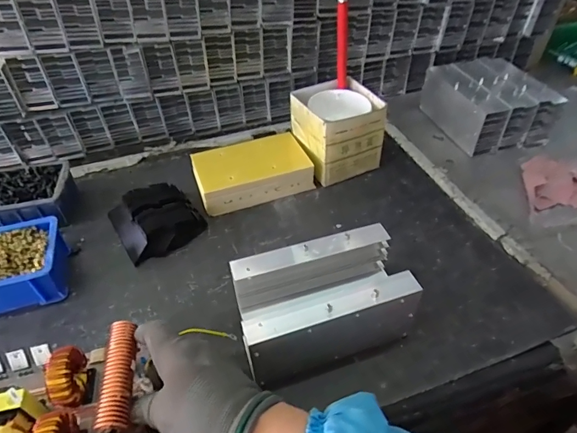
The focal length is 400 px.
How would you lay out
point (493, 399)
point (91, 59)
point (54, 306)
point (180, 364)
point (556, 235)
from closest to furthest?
point (180, 364) → point (493, 399) → point (54, 306) → point (556, 235) → point (91, 59)

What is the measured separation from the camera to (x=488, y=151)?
2.343ft

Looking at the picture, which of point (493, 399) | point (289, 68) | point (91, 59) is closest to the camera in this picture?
point (493, 399)

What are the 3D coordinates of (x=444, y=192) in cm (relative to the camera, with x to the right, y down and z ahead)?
(24.3, -3.8, 62.4)

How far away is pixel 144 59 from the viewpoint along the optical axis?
0.646 m

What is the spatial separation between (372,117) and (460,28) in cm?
40.2

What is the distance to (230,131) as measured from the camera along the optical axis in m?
0.780

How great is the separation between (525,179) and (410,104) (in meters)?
0.297

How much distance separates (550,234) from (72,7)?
0.744 m

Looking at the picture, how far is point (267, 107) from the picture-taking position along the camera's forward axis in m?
0.773

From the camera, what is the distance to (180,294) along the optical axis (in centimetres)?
48.6

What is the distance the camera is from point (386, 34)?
776 mm

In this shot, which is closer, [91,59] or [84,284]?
[84,284]

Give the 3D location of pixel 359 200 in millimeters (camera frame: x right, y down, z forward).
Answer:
(108, -25, 615)

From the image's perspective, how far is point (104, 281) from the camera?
50.2 cm

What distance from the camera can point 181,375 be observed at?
1.025 feet

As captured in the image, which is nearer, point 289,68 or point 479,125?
point 479,125

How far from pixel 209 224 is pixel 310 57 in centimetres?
38.0

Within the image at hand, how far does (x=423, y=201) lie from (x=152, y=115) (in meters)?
0.488

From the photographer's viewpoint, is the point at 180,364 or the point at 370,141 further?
the point at 370,141

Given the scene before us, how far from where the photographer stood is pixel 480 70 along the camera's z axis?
0.842m

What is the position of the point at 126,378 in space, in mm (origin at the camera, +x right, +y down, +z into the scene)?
(-144, 144, 358)

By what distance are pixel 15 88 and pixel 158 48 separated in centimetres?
22.6
